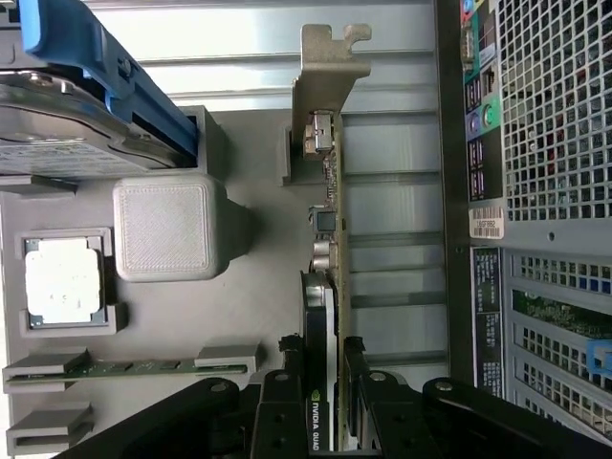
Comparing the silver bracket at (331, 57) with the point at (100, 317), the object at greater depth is the point at (100, 317).
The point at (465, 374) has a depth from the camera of twenty-three centimetres.
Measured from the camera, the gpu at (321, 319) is fourteen centimetres away.
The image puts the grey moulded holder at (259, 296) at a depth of twenty-four centimetres.
